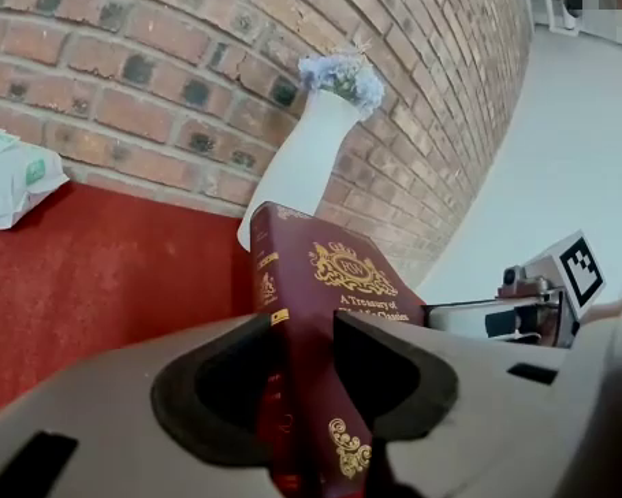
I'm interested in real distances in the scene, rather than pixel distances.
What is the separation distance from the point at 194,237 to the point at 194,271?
6.5 centimetres

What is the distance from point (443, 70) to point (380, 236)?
53.3cm

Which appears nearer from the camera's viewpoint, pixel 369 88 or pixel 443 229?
pixel 369 88

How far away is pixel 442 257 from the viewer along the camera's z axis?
48.47 inches

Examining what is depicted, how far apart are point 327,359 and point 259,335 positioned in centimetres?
4.2

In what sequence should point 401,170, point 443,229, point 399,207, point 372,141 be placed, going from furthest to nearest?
1. point 443,229
2. point 399,207
3. point 401,170
4. point 372,141

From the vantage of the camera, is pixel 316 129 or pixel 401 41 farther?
pixel 401 41

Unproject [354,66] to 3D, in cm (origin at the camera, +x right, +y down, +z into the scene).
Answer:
(5.5, -20.7, 17.9)

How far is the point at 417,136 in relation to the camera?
0.48m

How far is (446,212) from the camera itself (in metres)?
0.89

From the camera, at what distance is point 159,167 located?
0.781 ft

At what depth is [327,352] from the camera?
10.8 cm

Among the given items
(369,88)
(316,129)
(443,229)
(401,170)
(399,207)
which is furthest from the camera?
(443,229)

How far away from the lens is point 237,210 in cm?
34.7

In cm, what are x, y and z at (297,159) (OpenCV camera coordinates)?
(-1.6, -11.2, 24.1)

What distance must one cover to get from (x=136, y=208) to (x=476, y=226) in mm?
1518

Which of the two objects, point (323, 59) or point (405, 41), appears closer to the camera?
point (323, 59)

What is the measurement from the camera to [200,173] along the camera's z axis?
0.28 m

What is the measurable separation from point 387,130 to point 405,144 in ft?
0.29

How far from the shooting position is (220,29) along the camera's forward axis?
162 mm

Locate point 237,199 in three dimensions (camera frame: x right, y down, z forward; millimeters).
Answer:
(-128, -85, 335)

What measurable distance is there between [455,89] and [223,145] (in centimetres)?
69.7

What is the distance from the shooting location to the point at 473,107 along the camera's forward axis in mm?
549
